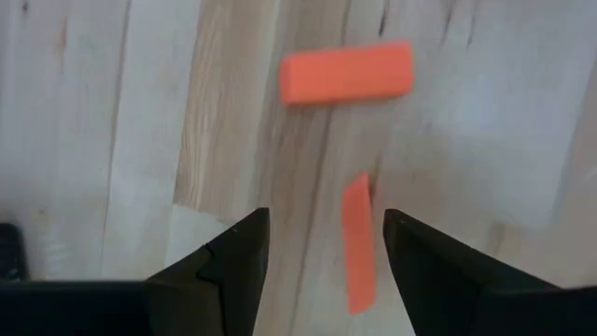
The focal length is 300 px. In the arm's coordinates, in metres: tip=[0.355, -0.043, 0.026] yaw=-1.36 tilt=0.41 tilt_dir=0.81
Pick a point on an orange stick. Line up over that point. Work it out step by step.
Orange stick: at (359, 246)
Spot straight below the gripper: (338, 205)
Gap right in the image ≈ 0.009 m
Gap up in the image ≈ -0.018 m
Image right, in the arm's axes = (cos(yaw), sin(yaw)) = (cos(-1.36), sin(-1.36)) = (0.209, -0.978)
Image up, in the arm's axes = (-sin(yaw), cos(yaw)) = (0.978, 0.209)
Move = gap right × image right + gap up × image up = 0.009 × (0.209, -0.978) + (-0.018) × (0.978, 0.209) = (-0.016, -0.013) m
New position = tip + move = (0.355, -0.043) + (-0.016, -0.013) = (0.339, -0.056) m
Distance to move = √((-0.016)² + (-0.013)²) = 0.021 m
Lined up already (within 0.02 m)? 0.021 ≥ 0.02, so no
